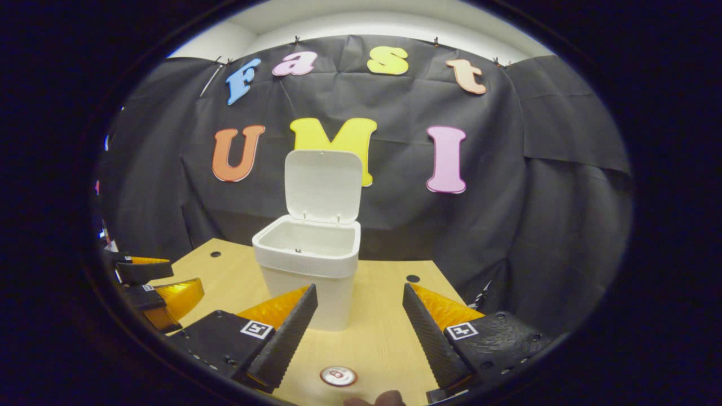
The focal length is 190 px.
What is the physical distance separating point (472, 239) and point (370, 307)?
0.542 m

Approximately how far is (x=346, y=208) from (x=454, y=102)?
0.670 metres

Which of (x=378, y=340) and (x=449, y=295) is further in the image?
(x=449, y=295)

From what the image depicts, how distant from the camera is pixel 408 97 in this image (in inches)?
23.15

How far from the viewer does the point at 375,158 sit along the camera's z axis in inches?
25.64

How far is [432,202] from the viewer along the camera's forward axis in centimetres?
66.1

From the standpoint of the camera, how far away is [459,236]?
27.50 inches

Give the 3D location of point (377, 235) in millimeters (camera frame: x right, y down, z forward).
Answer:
(60, 116, 712)

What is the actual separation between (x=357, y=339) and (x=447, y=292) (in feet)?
1.199

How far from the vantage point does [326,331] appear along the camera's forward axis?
0.356 metres

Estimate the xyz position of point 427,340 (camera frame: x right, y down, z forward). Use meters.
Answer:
(0.039, 0.087, 0.074)

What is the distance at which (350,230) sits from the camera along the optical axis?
0.433 meters

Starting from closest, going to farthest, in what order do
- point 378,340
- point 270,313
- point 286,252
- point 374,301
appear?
1. point 270,313
2. point 286,252
3. point 378,340
4. point 374,301

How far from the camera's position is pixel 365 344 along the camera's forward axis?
1.054ft

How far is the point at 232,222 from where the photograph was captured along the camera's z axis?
2.268ft

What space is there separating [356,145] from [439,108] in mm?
395

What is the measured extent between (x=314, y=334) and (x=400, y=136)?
0.783 meters

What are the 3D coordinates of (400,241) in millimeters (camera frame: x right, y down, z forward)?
(154, 143, 724)

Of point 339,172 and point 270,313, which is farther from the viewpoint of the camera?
point 339,172

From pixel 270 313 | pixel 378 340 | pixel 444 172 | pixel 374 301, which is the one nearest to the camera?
pixel 270 313

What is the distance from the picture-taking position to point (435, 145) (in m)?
0.607

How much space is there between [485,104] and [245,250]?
130.7 centimetres

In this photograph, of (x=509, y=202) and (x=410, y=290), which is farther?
(x=509, y=202)
